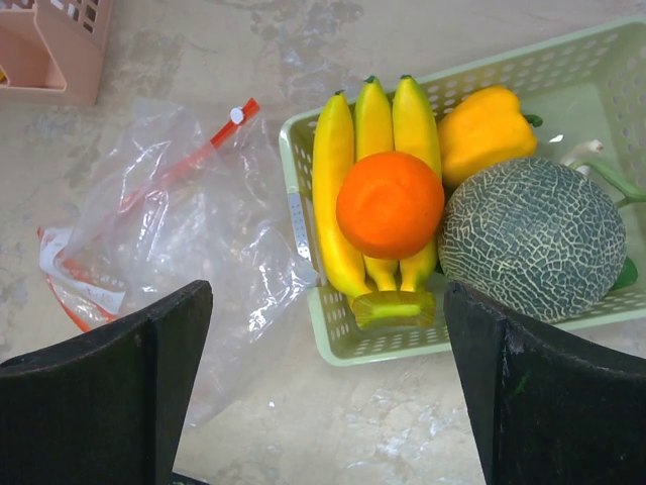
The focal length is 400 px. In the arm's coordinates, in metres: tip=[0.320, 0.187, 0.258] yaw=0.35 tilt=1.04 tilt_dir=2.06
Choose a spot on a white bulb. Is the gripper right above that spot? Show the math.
White bulb: at (587, 154)
Spot straight below the gripper: (371, 294)
Error right in the picture ≈ 0.169 m
Error up in the picture ≈ 0.114 m
Picture right, in the arm's axes = (cos(yaw), sin(yaw)) = (cos(0.35), sin(0.35)) = (0.939, 0.343)
Picture up, in the arm's axes = (-sin(yaw), cos(yaw)) = (-0.343, 0.939)
Move = error right · picture right + error up · picture up = 0.169 · (0.939, 0.343) + 0.114 · (-0.343, 0.939) = (0.120, 0.165) m
Goal = tip + move = (0.320, 0.187) + (0.120, 0.165) = (0.440, 0.352) m
Length of the move = √(0.120² + 0.165²) = 0.204 m
Lined up (within 0.02 m)? 0.204 ≥ 0.02, so no
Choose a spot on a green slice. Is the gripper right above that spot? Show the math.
Green slice: at (394, 306)
Spot straight below the gripper: (371, 294)
Error right in the picture ≈ 0.015 m
Error up in the picture ≈ -0.008 m
Picture right, in the arm's axes = (cos(yaw), sin(yaw)) = (cos(0.35), sin(0.35)) = (0.939, 0.343)
Picture up, in the arm's axes = (-sin(yaw), cos(yaw)) = (-0.343, 0.939)
Move = error right · picture right + error up · picture up = 0.015 · (0.939, 0.343) + (-0.008) · (-0.343, 0.939) = (0.017, -0.002) m
Goal = tip + move = (0.320, 0.187) + (0.017, -0.002) = (0.337, 0.185) m
Length of the move = √(0.017² + (-0.002)²) = 0.017 m
Lined up (within 0.02 m)? 0.017 < 0.02, so yes
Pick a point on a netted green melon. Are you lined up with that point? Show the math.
Netted green melon: at (533, 237)
Spot straight below the gripper: (371, 294)
Error right in the picture ≈ 0.099 m
Error up in the picture ≈ 0.032 m
Picture right, in the arm's axes = (cos(yaw), sin(yaw)) = (cos(0.35), sin(0.35)) = (0.939, 0.343)
Picture up, in the arm's axes = (-sin(yaw), cos(yaw)) = (-0.343, 0.939)
Move = error right · picture right + error up · picture up = 0.099 · (0.939, 0.343) + 0.032 · (-0.343, 0.939) = (0.082, 0.064) m
Goal = tip + move = (0.320, 0.187) + (0.082, 0.064) = (0.402, 0.251) m
Length of the move = √(0.082² + 0.064²) = 0.104 m
Lined up (within 0.02 m)? 0.104 ≥ 0.02, so no
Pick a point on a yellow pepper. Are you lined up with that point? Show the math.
Yellow pepper: at (485, 126)
Spot straight below the gripper: (371, 294)
Error right in the picture ≈ 0.085 m
Error up in the picture ≈ 0.132 m
Picture right, in the arm's axes = (cos(yaw), sin(yaw)) = (cos(0.35), sin(0.35)) = (0.939, 0.343)
Picture up, in the arm's axes = (-sin(yaw), cos(yaw)) = (-0.343, 0.939)
Move = error right · picture right + error up · picture up = 0.085 · (0.939, 0.343) + 0.132 · (-0.343, 0.939) = (0.035, 0.153) m
Goal = tip + move = (0.320, 0.187) + (0.035, 0.153) = (0.355, 0.340) m
Length of the move = √(0.035² + 0.153²) = 0.157 m
Lined up (within 0.02 m)? 0.157 ≥ 0.02, so no
